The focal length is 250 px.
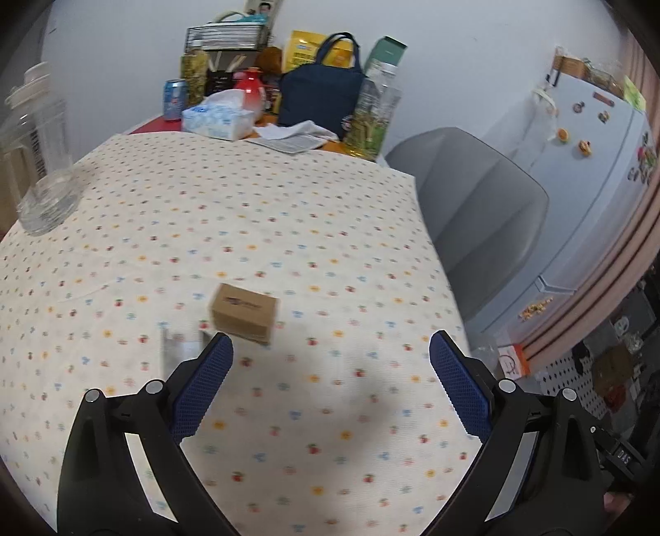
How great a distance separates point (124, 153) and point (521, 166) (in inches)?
51.88

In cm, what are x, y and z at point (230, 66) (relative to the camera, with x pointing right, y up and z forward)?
(-29.8, 59.3, 54.5)

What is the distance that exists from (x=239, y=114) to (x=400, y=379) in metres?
0.496

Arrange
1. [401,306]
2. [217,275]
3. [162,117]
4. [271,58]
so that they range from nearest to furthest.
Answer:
[217,275], [401,306], [162,117], [271,58]

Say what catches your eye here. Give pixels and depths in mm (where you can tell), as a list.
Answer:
- dotted tablecloth [256,231]: 272 mm
- small cardboard box [244,313]: 165 mm
- clear wrapper [182,351]

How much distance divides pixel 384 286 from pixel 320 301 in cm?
7.6

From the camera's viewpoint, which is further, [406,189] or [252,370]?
[406,189]

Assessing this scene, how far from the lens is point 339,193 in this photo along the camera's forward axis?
38.0 cm

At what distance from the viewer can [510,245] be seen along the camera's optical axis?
0.439 m

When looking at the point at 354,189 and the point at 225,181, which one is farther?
the point at 354,189

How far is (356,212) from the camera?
0.356 meters

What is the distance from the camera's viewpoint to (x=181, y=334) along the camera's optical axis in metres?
0.169

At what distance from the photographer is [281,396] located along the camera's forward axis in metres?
0.162

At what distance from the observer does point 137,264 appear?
19.6 centimetres

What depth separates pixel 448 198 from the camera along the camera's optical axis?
0.612 m

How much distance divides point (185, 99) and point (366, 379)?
70.8 centimetres

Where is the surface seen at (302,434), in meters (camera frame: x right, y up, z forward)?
(-0.019, -0.117, 0.145)

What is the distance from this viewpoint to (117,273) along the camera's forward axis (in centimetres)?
18.2
